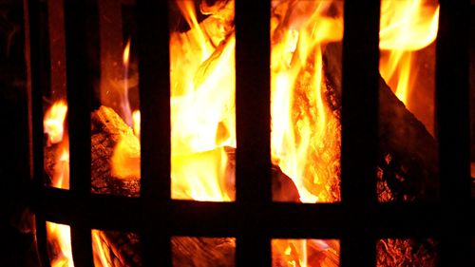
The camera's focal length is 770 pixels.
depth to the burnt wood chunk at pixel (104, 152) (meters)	0.908
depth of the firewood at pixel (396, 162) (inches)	31.9
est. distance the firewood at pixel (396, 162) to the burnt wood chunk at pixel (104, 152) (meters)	0.338
